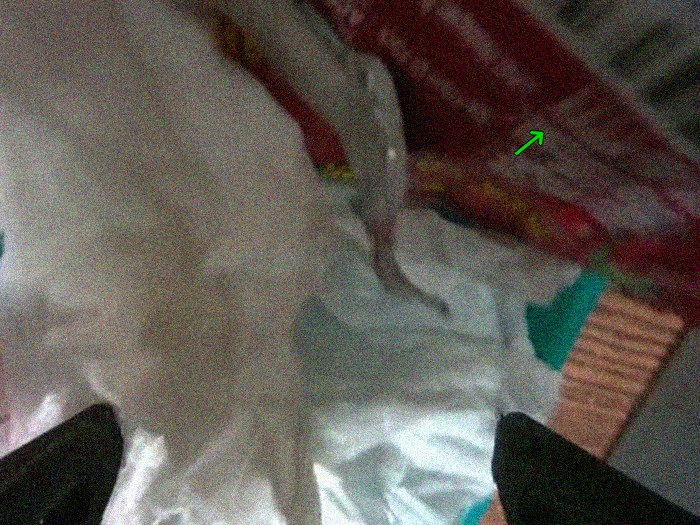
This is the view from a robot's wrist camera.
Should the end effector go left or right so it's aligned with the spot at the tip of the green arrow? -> right
